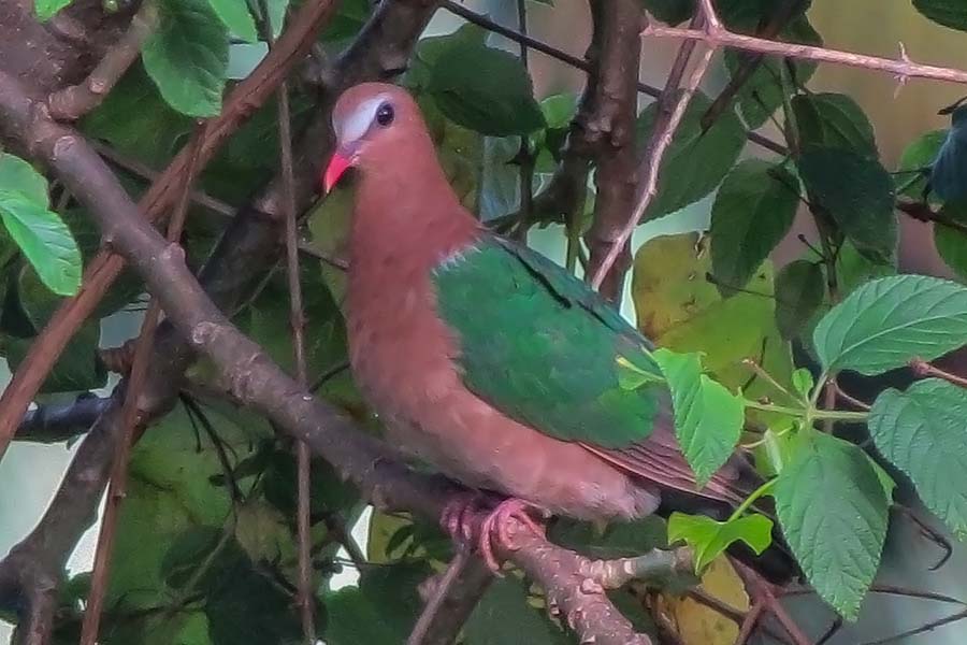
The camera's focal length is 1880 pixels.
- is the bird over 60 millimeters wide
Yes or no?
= Yes
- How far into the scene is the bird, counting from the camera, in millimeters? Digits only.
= 642
